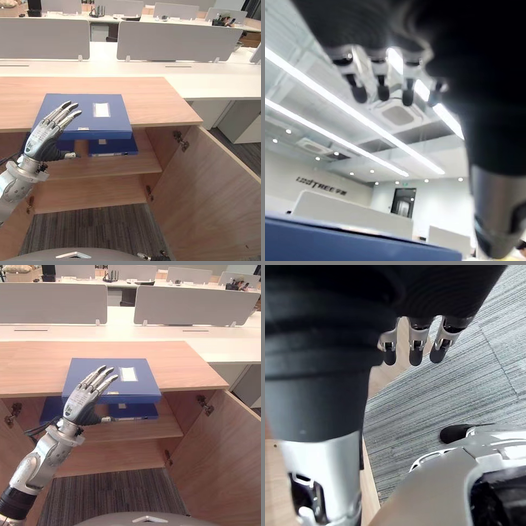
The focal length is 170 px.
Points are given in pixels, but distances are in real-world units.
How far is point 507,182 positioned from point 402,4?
0.064m

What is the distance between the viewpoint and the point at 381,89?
0.635 ft

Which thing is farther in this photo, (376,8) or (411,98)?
(411,98)

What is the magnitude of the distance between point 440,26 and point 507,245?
10.1cm

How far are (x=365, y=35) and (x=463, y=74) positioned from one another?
1.78 inches

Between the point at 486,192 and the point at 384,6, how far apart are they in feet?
0.237

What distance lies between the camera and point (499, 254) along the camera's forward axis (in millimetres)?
96

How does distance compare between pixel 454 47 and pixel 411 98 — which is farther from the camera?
pixel 411 98

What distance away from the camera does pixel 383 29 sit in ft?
0.212

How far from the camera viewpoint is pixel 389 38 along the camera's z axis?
0.227 ft

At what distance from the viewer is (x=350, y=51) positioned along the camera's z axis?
99 millimetres

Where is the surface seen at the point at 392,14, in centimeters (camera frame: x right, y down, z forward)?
(-0.1, -3.6, 5.3)

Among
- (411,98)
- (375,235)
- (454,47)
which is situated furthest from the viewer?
(411,98)

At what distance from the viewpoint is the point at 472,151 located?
2.37 inches

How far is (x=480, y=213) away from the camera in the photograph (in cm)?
6.9

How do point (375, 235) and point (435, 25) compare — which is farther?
point (375, 235)

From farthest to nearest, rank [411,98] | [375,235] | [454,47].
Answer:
[411,98]
[375,235]
[454,47]

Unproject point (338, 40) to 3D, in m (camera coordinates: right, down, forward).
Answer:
(-0.025, -0.040, 0.079)

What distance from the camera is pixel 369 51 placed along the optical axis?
91 millimetres

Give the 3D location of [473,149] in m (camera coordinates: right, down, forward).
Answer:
(0.028, 0.007, 0.059)

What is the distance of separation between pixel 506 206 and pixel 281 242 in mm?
86

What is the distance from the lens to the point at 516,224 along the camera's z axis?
6.5cm

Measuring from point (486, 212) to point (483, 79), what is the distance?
0.177 ft
